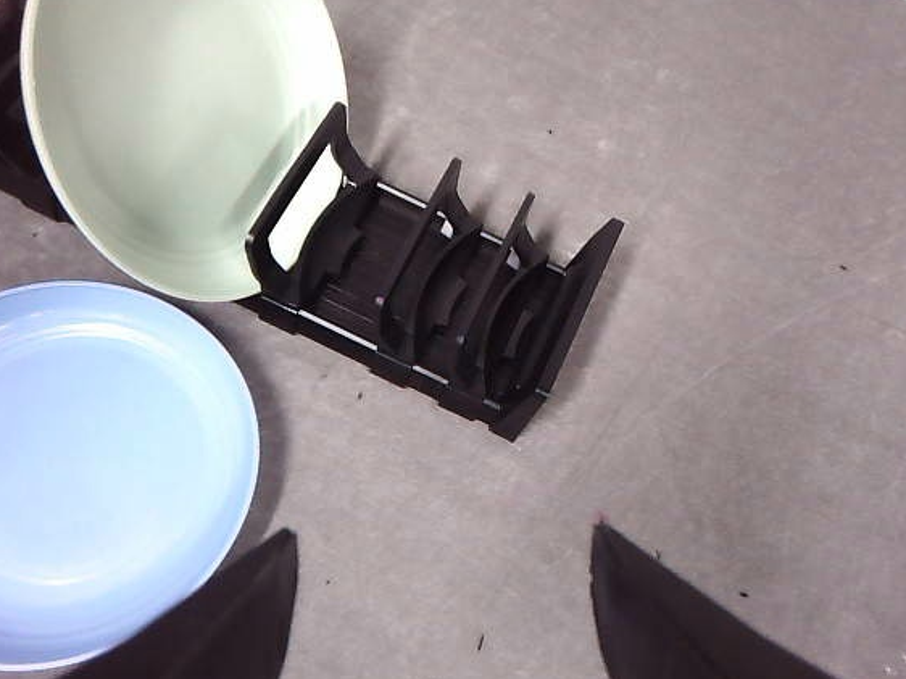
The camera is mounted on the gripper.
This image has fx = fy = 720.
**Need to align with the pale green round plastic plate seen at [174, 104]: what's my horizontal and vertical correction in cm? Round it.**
14 centimetres left and 7 centimetres up in the end effector's frame.

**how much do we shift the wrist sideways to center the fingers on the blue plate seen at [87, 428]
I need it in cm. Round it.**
19 centimetres left, more or less.

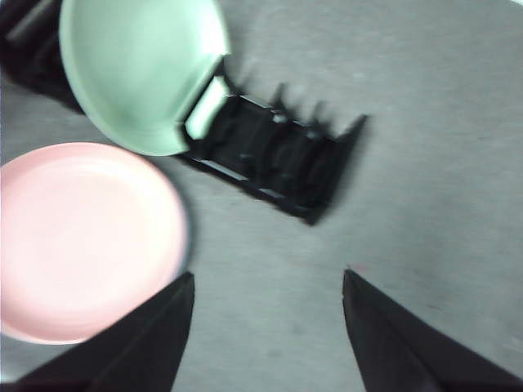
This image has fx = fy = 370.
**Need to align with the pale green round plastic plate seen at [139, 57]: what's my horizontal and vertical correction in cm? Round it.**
13 centimetres left and 7 centimetres up in the end effector's frame.

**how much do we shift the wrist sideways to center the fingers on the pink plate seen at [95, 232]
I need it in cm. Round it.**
18 centimetres left, more or less.

